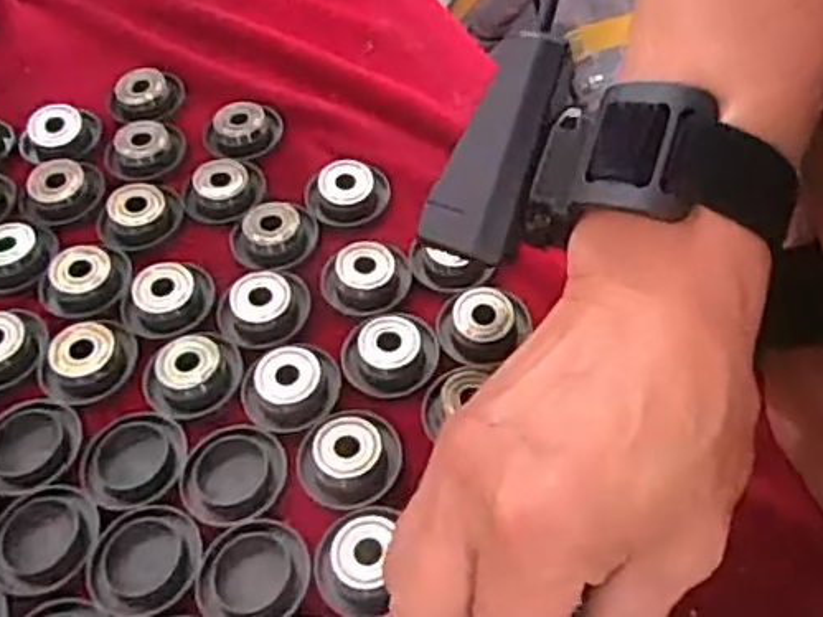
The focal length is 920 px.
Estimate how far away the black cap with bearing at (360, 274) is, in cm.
34.1
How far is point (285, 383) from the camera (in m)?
0.308
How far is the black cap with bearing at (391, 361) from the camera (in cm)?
31.9
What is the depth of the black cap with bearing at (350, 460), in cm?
29.5
